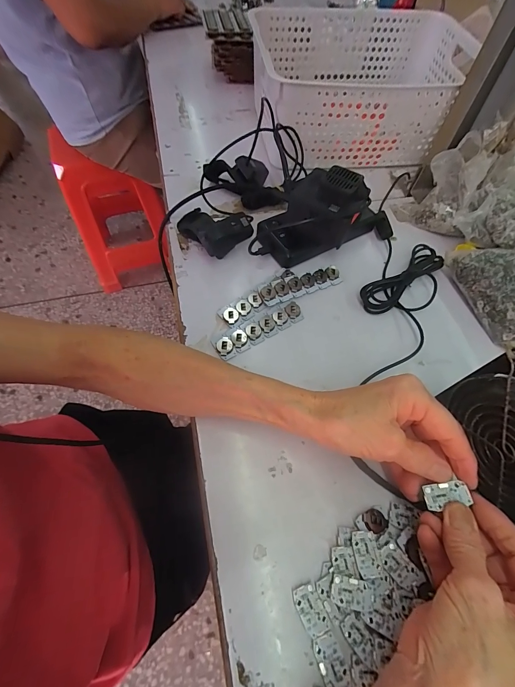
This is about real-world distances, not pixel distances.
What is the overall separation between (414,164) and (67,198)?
3.673ft

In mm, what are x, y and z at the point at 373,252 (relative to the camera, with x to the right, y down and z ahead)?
(155, -122, 412)

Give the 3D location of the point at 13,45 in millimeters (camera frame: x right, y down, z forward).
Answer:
(-599, -732, 754)

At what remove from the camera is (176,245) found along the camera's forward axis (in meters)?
0.399

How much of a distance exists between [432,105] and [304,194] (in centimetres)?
26.3

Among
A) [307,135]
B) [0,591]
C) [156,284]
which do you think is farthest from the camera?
[156,284]

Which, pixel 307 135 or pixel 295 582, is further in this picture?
pixel 307 135

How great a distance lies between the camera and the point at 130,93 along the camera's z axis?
33.57 inches

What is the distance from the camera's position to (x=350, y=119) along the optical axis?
442 millimetres

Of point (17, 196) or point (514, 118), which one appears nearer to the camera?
point (514, 118)

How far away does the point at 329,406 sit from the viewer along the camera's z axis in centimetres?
22.8

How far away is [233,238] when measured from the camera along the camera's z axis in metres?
0.372

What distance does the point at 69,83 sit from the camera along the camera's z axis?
782 millimetres

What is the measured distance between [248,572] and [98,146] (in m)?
1.109

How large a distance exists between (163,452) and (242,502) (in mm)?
266

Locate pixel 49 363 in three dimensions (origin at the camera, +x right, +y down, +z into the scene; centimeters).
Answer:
(-16.7, 1.6, 24.6)

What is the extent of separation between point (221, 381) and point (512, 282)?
1.103ft

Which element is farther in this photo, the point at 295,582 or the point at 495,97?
the point at 495,97

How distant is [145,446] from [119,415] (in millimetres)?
63

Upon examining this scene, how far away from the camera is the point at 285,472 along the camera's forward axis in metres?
0.270

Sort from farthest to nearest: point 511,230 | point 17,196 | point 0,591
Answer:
point 17,196, point 511,230, point 0,591

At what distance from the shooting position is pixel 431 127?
46.8 cm

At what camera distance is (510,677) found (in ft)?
0.483
